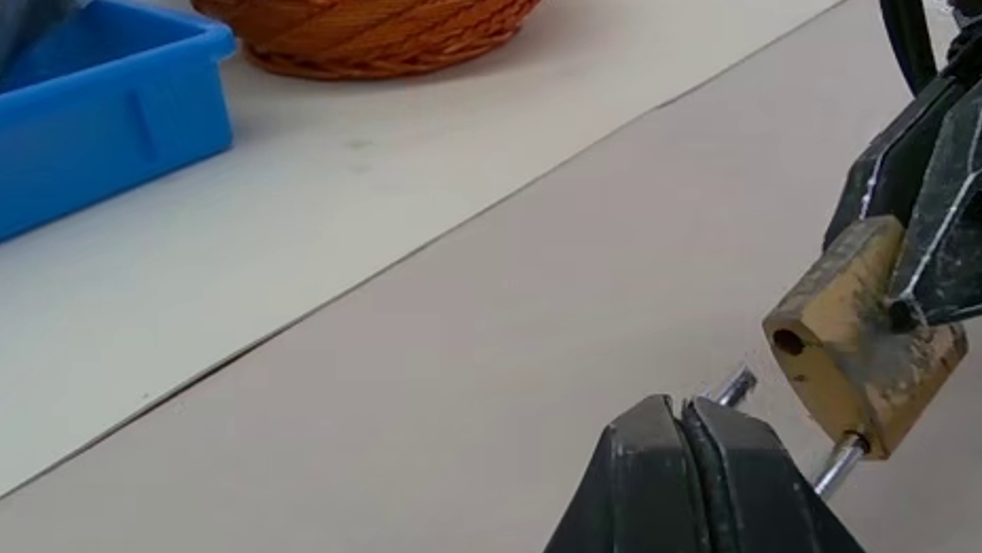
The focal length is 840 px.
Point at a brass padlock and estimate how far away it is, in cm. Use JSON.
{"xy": [864, 342], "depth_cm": 11.0}
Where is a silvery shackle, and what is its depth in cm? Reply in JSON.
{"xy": [839, 458], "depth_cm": 11.6}
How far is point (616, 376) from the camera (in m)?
0.279
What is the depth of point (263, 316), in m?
0.318
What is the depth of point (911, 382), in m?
0.113
